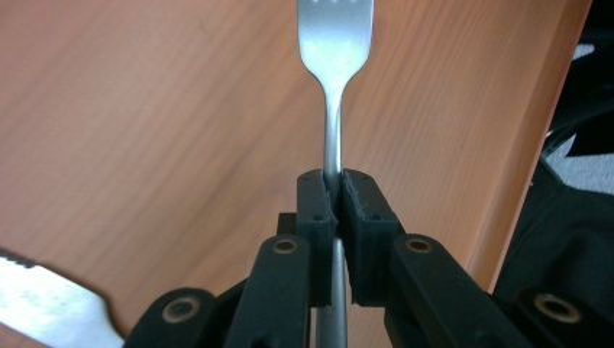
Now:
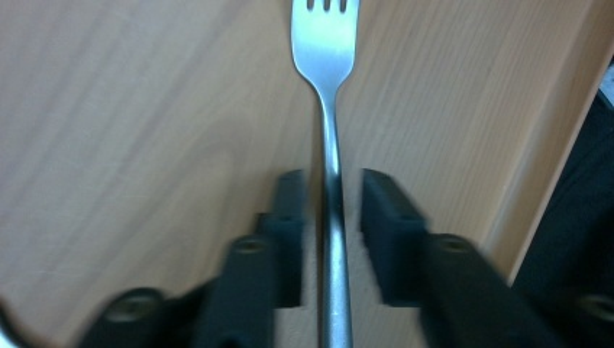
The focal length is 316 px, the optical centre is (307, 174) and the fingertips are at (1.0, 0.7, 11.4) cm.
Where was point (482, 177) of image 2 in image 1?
[461, 225]
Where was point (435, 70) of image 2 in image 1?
[424, 145]
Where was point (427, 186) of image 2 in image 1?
[421, 229]
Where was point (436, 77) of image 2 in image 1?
[426, 150]
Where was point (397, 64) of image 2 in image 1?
[399, 140]
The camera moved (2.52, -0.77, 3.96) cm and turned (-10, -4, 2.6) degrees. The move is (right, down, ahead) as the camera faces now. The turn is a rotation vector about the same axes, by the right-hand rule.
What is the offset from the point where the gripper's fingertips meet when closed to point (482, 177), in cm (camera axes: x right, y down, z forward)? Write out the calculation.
In image 1: (461, 225)
Lens distortion: small
Without the rotation = (461, 225) rotated by (10, 4, -2.6) degrees = (488, 163)
Parallax in y = 163 - 177 = -14 px
Pixels from centre = 163 - 174 = -11 px
Depth = (focal length * move down - pixels from centre * move ahead) / parallax = (316 * (-0.77) - (-11) * 3.96) / (-14) = (-243.32 - (-43.56)) / (-14) = -199.76 / (-14) = 14.3 cm
Right of the camera = (x - centre x) * depth / focal length = (482 - 307) * 14.3 / 316 = 7.9 cm
Down from the camera = (y - centre y) * depth / focal length = (177 - 174) * 14.3 / 316 = 0.1 cm
Offset = (right, down, depth) - fingertips = (7.9, 0.1, 14.3) - (1.0, 0.7, 11.4) = (6.9, -0.6, 2.9) cm
Would closing now pinch that exact spot? no
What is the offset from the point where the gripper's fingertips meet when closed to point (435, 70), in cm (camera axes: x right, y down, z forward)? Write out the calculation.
In image 1: (424, 145)
Lens distortion: small
Without the rotation = (424, 145) rotated by (10, 4, -2.6) degrees = (452, 80)
Parallax in x = 452 - 435 = 17 px
Pixels from centre = 452 - 307 = 145 px
Depth = (focal length * move right - pixels from centre * move ahead) / parallax = (316 * 2.52 - 145 * 3.96) / 17 = (796.32 - 574.2) / 17 = 222.12 / 17 = 13.1 cm
Right of the camera = (x - centre x) * depth / focal length = (435 - 307) * 13.1 / 316 = 5.3 cm
Down from the camera = (y - centre y) * depth / focal length = (70 - 174) * 13.1 / 316 = -4.3 cm
Offset = (right, down, depth) - fingertips = (5.3, -4.3, 13.1) - (1.0, 0.7, 11.4) = (4.3, -5.0, 1.7) cm
Would closing now pinch that exact spot? no
